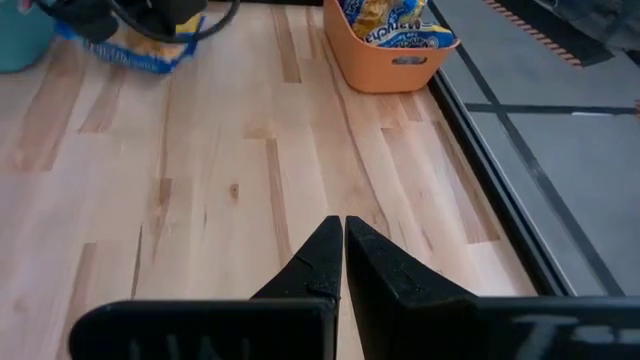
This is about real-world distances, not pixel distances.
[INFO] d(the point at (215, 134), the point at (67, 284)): 0.191 meters
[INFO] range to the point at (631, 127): 1.913 meters
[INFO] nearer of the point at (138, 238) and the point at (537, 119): The point at (138, 238)
